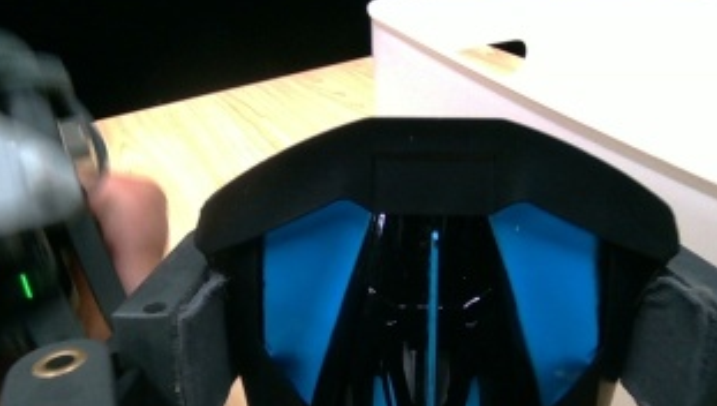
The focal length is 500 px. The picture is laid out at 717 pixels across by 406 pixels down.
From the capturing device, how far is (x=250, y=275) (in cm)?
7.6

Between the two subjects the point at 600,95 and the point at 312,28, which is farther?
the point at 312,28

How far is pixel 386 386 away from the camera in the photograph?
79mm

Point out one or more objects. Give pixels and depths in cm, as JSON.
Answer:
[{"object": "bin wall", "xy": [692, 107], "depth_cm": 28.7}]

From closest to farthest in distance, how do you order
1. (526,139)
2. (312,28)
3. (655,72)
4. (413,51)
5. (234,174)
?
(526,139) < (413,51) < (655,72) < (234,174) < (312,28)

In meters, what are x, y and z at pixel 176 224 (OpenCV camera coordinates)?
(-0.128, 0.015, 0.356)

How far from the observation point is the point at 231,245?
7.4 cm

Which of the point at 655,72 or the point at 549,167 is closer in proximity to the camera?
the point at 549,167

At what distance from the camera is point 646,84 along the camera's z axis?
0.996ft

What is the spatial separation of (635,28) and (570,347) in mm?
291

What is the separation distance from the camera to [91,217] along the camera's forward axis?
0.442 feet

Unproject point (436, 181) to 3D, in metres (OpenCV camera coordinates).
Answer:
(0.011, -0.003, 0.068)

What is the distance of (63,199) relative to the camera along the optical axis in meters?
0.085

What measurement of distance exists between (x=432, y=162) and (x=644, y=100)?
30.0 cm

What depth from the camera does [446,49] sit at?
0.636ft

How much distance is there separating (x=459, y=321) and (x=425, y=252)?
1.2 centimetres

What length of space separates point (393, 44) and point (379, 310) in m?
0.179

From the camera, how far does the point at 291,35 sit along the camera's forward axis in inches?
51.28
